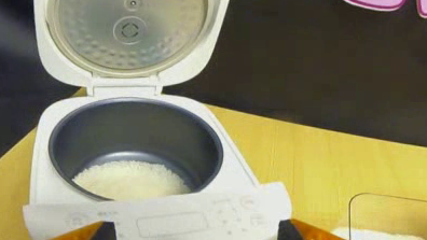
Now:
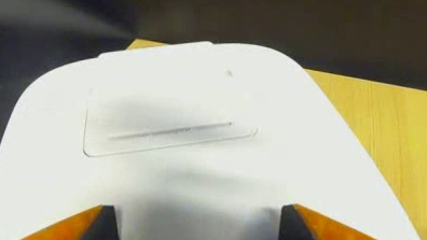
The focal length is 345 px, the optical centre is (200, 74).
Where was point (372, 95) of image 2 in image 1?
[274, 130]
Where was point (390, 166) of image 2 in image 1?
[285, 176]
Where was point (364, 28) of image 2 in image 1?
[267, 75]
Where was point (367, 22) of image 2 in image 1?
[268, 70]
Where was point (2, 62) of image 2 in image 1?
out of view
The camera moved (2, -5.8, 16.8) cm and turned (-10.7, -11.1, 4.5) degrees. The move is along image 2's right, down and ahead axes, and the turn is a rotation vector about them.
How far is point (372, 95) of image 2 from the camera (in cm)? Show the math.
Match in image 1: (274, 130)
Lens distortion: too large to triangulate
Depth by eye: about 52.4 cm
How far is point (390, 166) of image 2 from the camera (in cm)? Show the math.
Match in image 1: (285, 176)
Lens distortion: too large to triangulate
Depth by eye: about 40.2 cm
